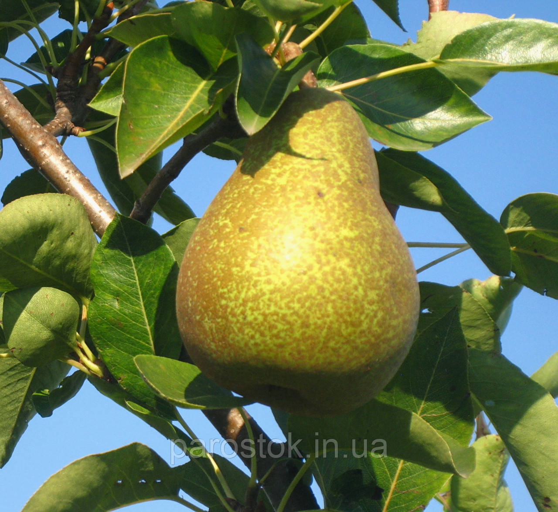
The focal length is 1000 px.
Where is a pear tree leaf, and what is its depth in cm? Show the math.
Location: (133, 304)
Edge pixels: (130, 218), (143, 404)
Size in the image = sqrt((143 - 130)**2 + (404 - 218)**2) = 186 px
Real size ~ 6.9 cm
Distance = focal length * real size / size in the image = 1000 * 6.9 / 186 = 37.1 cm
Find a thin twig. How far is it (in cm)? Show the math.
Location: (181, 162)
Edge pixels: (130, 215), (227, 117)
Size in the image = sqrt((227 - 130)**2 + (215 - 117)**2) = 138 px
Real size ~ 5.0 cm
Distance = focal length * real size / size in the image = 1000 * 5.0 / 138 = 36.2 cm
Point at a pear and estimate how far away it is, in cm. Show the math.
Location: (300, 268)
Edge pixels: (293, 411), (311, 88)
Size in the image = sqrt((311 - 293)**2 + (411 - 88)**2) = 324 px
Real size ~ 9.9 cm
Distance = focal length * real size / size in the image = 1000 * 9.9 / 324 = 30.6 cm
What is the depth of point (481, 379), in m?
0.39
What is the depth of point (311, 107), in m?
0.34
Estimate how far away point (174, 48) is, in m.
0.34
